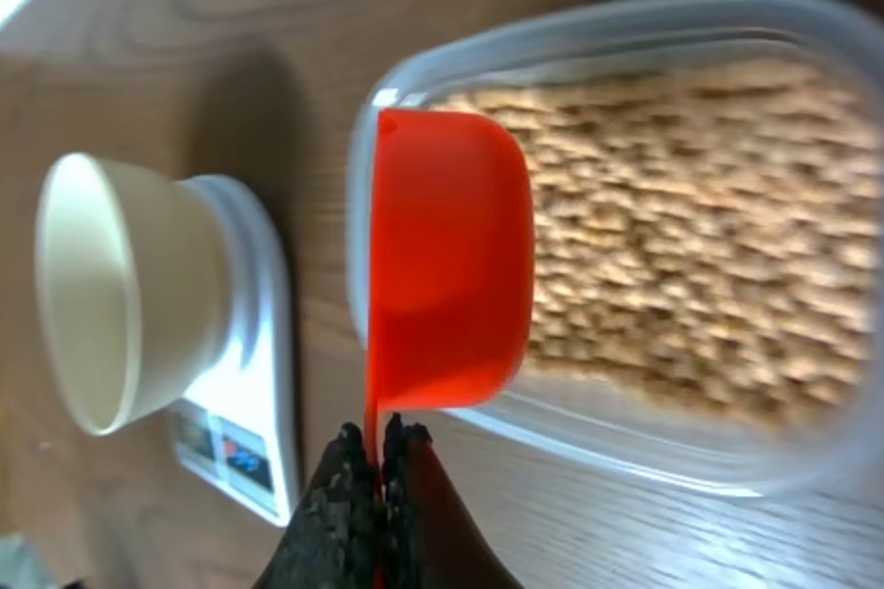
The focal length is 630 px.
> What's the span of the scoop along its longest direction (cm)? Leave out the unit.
5.0
